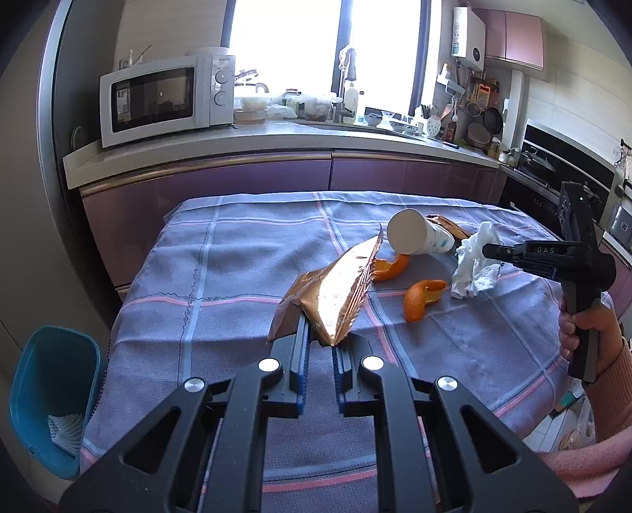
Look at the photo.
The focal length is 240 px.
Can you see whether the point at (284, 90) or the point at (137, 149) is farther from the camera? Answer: the point at (284, 90)
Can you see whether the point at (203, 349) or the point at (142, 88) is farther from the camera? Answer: the point at (142, 88)
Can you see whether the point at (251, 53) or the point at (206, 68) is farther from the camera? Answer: the point at (251, 53)
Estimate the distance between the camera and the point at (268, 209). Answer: 36.3 centimeters
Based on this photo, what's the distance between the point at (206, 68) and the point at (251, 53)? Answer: 59.5 centimeters
